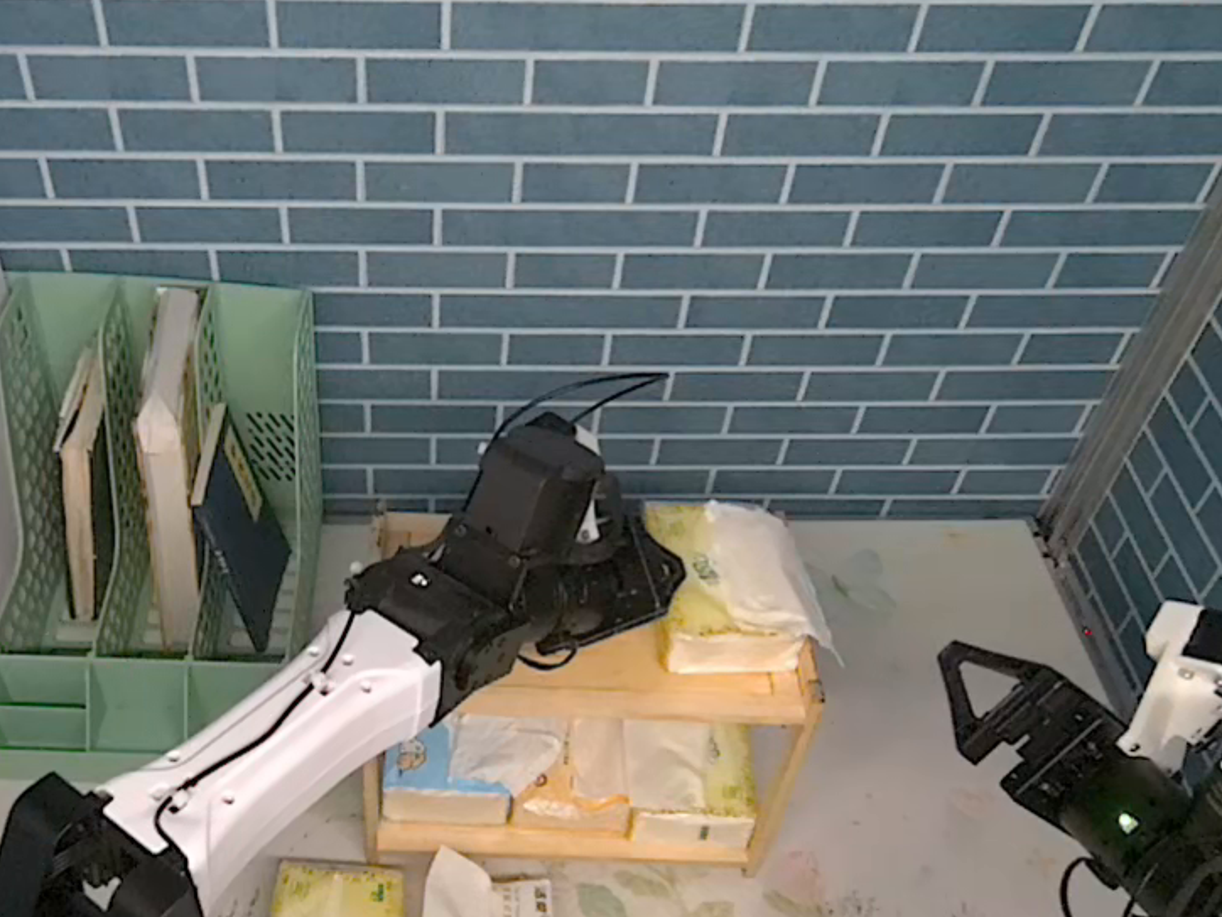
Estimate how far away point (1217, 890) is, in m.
0.570
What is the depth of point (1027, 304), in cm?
108.1
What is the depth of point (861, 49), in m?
0.912
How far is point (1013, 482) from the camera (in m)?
1.245
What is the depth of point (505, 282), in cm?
106.9
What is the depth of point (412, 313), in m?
1.085
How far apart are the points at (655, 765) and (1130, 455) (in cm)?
59.2
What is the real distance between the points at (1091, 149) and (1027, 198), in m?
0.054
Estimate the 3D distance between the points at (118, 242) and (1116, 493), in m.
0.963
